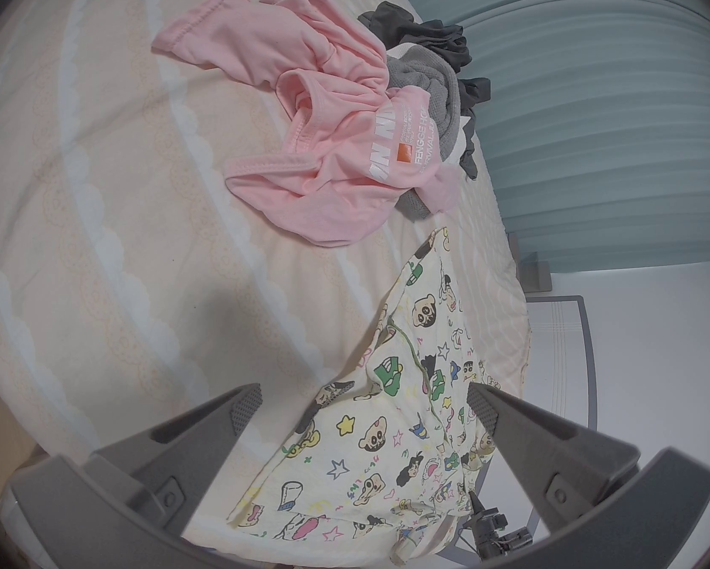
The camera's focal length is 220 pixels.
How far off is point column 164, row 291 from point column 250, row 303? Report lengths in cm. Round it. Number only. 6
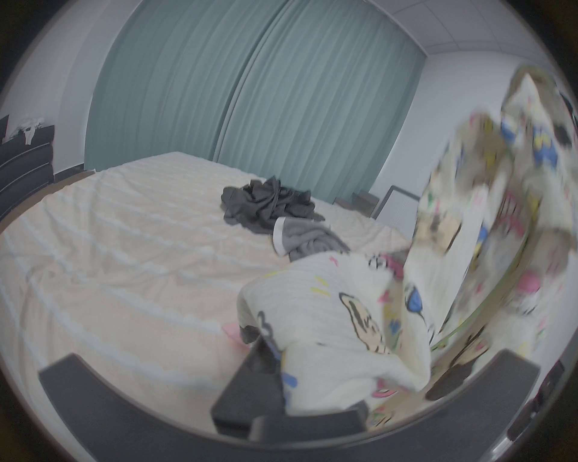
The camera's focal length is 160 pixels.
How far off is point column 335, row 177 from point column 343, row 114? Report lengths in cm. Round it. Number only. 65
